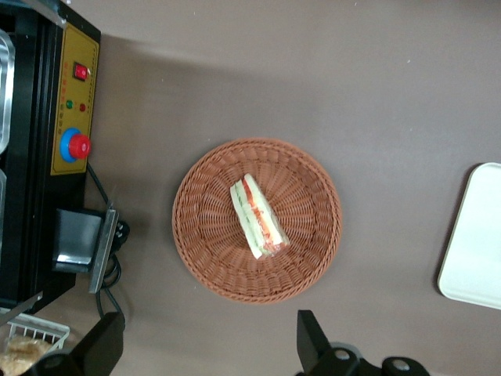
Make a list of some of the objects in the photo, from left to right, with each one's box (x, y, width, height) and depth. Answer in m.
1. white plastic basket: [0, 308, 70, 44], 0.579 m
2. black toaster oven: [0, 0, 100, 312], 0.428 m
3. plastic-wrapped bread: [0, 336, 52, 40], 0.558 m
4. brown wicker basket: [172, 139, 169, 165], 0.578 m
5. wrapped sandwich: [230, 174, 60, 85], 0.460 m
6. white tray: [438, 163, 63, 146], 0.581 m

